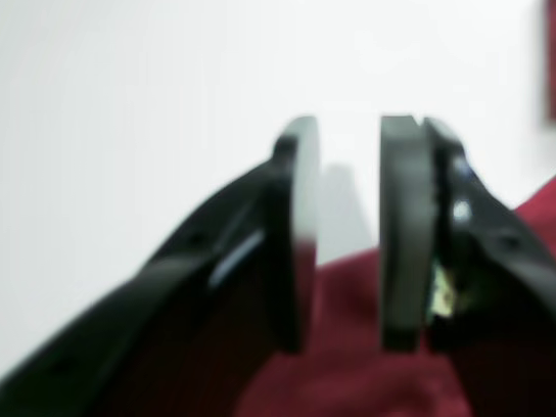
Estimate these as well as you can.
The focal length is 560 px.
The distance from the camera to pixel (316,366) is 22.6 centimeters.
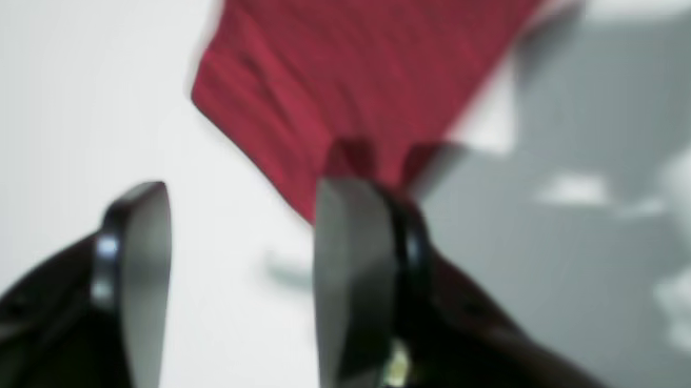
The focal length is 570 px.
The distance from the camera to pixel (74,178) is 30.8 centimeters.
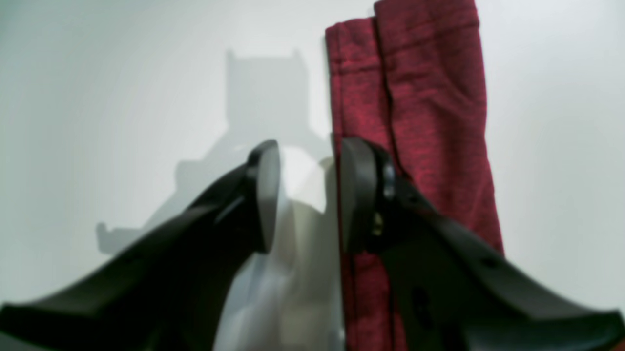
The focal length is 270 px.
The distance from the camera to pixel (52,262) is 12.1 centimeters.
